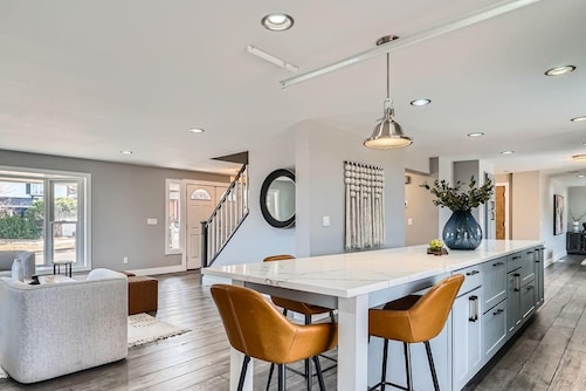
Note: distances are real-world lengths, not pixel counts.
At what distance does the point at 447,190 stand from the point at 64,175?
6.12 metres

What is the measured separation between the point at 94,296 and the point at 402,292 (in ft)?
7.49

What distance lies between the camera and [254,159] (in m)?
5.48

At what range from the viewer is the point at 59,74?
2.84 metres

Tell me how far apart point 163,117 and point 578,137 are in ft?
17.6

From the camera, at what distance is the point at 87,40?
232cm

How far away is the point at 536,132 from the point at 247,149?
3.85 meters

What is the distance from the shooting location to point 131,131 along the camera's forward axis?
186 inches

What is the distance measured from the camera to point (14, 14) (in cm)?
201

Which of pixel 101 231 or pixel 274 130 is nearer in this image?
pixel 274 130

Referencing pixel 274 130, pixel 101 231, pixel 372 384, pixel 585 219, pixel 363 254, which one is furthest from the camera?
pixel 585 219

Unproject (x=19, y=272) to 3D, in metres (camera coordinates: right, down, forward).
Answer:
(-3.27, 0.92, 4.46)

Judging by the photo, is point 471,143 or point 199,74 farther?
point 471,143

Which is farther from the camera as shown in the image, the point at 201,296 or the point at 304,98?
the point at 201,296

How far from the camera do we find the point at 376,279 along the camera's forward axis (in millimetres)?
1803

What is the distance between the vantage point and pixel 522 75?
9.82 feet

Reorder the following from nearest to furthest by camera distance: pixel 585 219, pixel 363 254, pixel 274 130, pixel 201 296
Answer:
pixel 363 254 → pixel 274 130 → pixel 201 296 → pixel 585 219

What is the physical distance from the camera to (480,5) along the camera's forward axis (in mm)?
2031

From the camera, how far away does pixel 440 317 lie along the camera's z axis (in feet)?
6.41

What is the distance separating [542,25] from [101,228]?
7.04 metres

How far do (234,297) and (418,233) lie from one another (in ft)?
21.3

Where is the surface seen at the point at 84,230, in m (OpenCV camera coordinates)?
(-3.74, 0.62, 6.77)

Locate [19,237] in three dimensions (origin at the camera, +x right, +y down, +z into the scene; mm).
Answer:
(-4479, 682, 6127)
